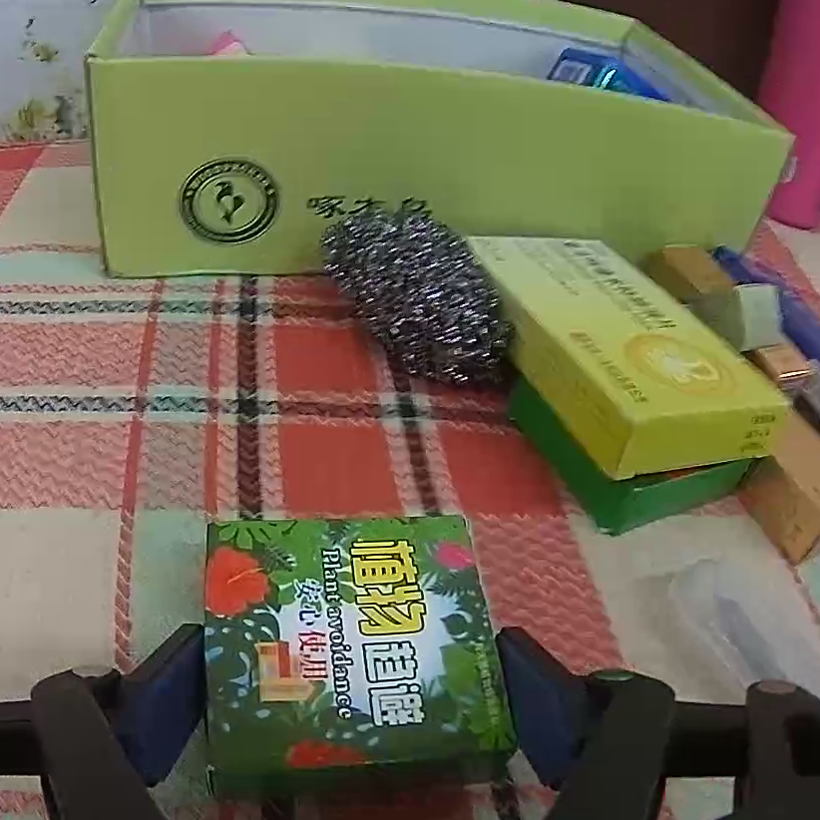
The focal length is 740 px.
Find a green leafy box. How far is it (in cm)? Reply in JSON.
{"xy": [353, 643], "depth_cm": 13.8}
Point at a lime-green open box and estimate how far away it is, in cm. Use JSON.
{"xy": [413, 165], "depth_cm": 24.9}
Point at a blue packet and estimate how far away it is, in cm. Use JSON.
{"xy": [593, 70], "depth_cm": 31.4}
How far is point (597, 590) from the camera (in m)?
0.198
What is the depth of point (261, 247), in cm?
26.7
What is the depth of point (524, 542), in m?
0.206
